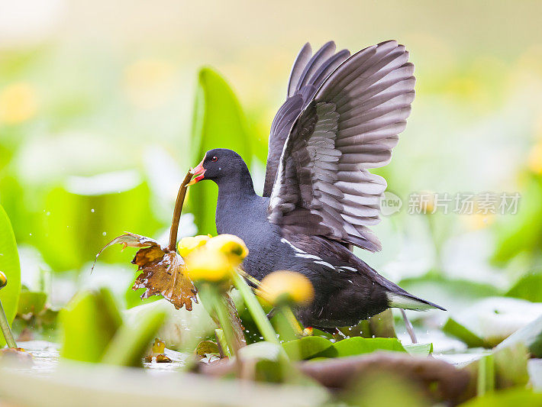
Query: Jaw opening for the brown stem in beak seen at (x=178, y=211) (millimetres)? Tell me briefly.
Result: Approximately 8 mm.
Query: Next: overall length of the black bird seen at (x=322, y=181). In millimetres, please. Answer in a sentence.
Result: That's around 332 mm.
